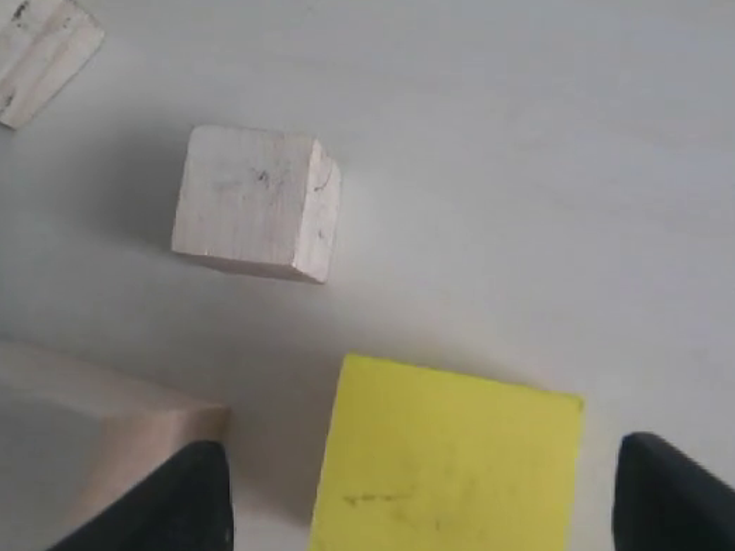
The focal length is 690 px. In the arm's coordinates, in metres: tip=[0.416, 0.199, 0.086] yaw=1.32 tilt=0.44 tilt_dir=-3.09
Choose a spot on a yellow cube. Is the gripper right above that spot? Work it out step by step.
Yellow cube: at (447, 495)
Spot straight below the gripper: (444, 447)
Error right in the image ≈ 0.001 m
Error up in the image ≈ -0.011 m
Image right, in the arm's axes = (cos(yaw), sin(yaw)) = (cos(1.32), sin(1.32)) = (0.248, 0.969)
Image up, in the arm's axes = (-sin(yaw), cos(yaw)) = (-0.969, 0.248)
Move = error right * image right + error up * image up = 0.001 * (0.248, 0.969) + (-0.011) * (-0.969, 0.248) = (0.011, -0.002) m
New position = tip + move = (0.416, 0.199) + (0.011, -0.002) = (0.427, 0.197) m
Length of the move = sqrt(0.011^2 + (-0.002)^2) = 0.011 m
Lined up (within 0.02 m)? 0.011 < 0.02, so yes
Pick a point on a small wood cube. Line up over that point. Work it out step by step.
Small wood cube: at (262, 192)
Spot straight below the gripper: (444, 447)
Error right in the image ≈ -0.057 m
Error up in the image ≈ 0.068 m
Image right, in the arm's axes = (cos(yaw), sin(yaw)) = (cos(1.32), sin(1.32)) = (0.248, 0.969)
Image up, in the arm's axes = (-sin(yaw), cos(yaw)) = (-0.969, 0.248)
Move = error right * image right + error up * image up = -0.057 * (0.248, 0.969) + 0.068 * (-0.969, 0.248) = (-0.080, -0.038) m
New position = tip + move = (0.416, 0.199) + (-0.080, -0.038) = (0.336, 0.161) m
Length of the move = sqrt((-0.080)^2 + (-0.038)^2) = 0.089 m
Lined up before moving (within 0.02 m)? 0.089 >= 0.02, so no
